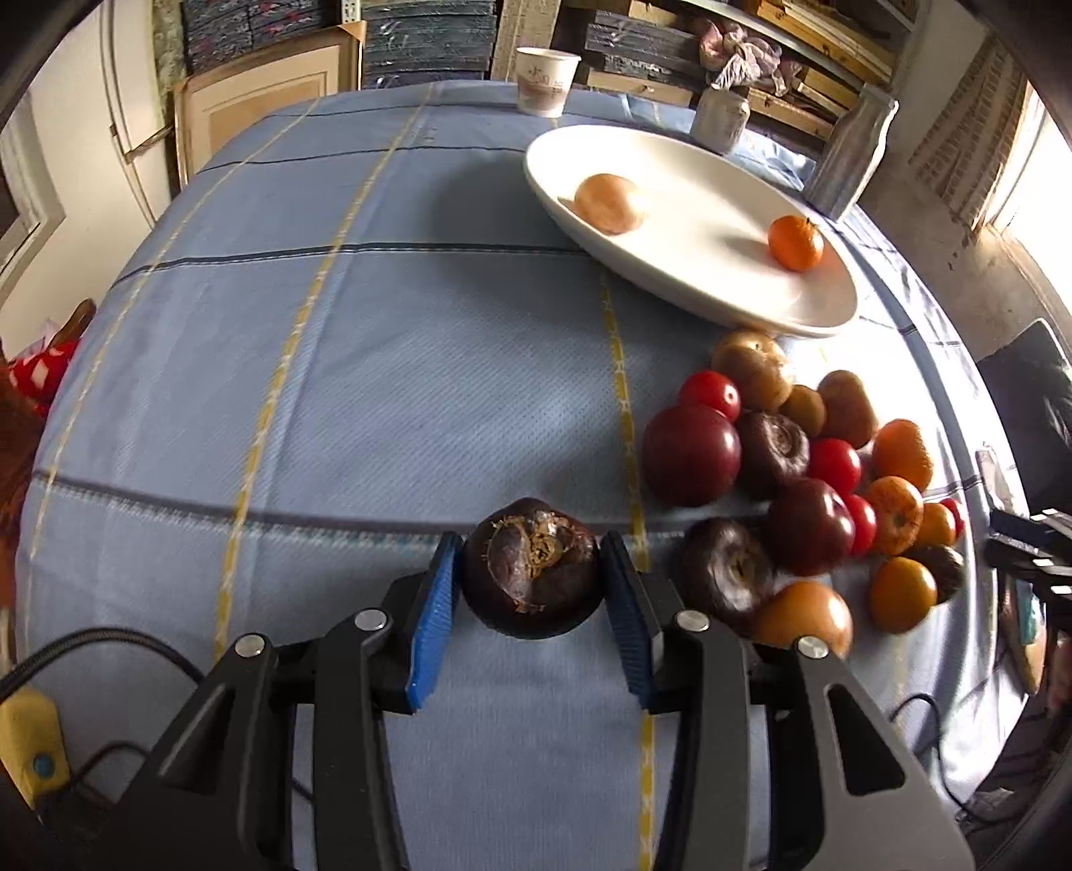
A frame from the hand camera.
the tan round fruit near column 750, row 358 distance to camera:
16.4 centimeters
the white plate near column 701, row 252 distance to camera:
23.8 centimeters
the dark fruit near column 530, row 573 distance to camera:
10.3 centimeters
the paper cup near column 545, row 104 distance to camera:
35.0 centimeters
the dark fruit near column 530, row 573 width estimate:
3.6 centimeters
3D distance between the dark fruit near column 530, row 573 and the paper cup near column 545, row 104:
48.4 centimeters
